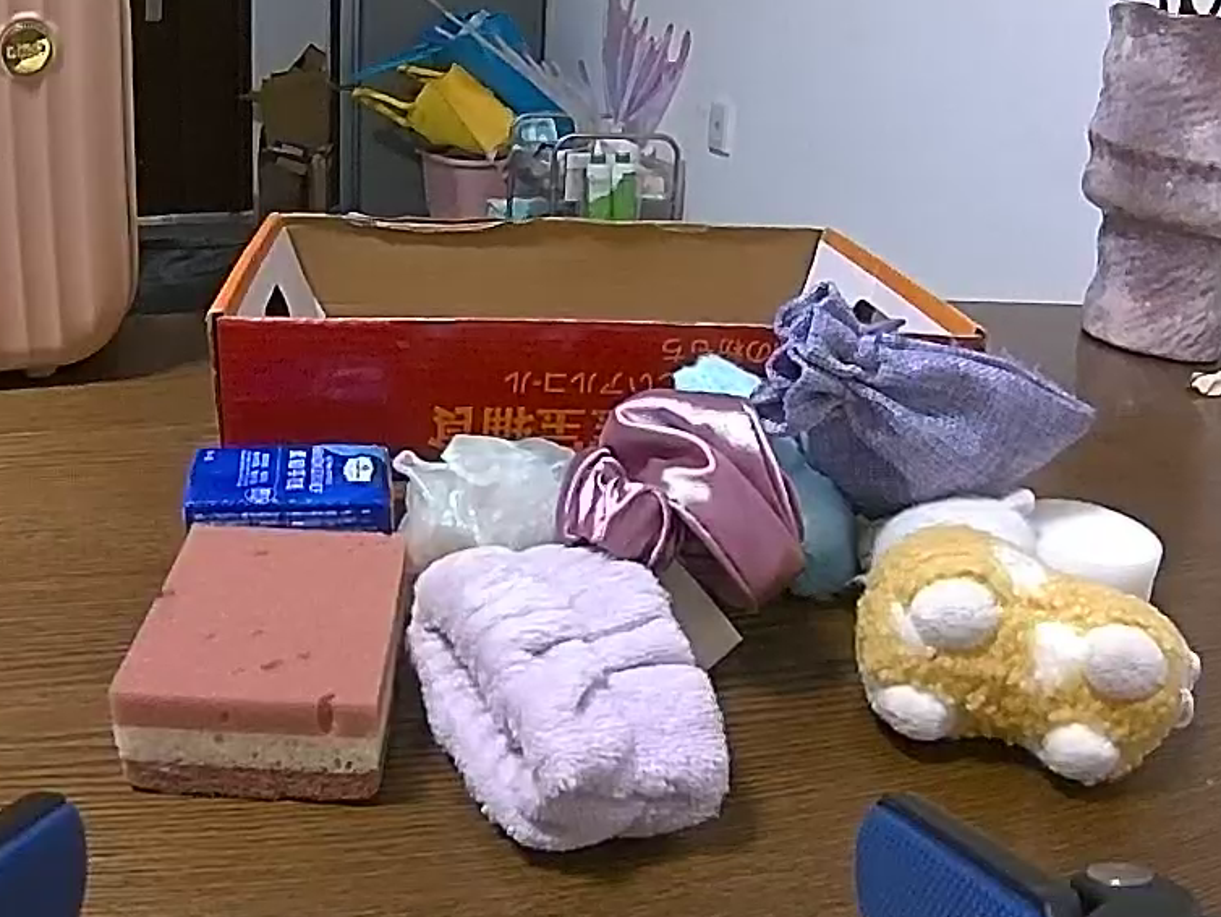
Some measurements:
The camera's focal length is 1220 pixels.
1. Pushing it toward the image centre, which direction does the pink layered sponge go: right or left?
Right.
2. To set a block down between the purple satin scrunchie and the yellow plush toy in the image, which side of the purple satin scrunchie should it go on, left or right?
Right.
3. If a spotlight sweeping sideways lit the pink layered sponge first and then the yellow plush toy, which way was it moving, left or right?
Right.
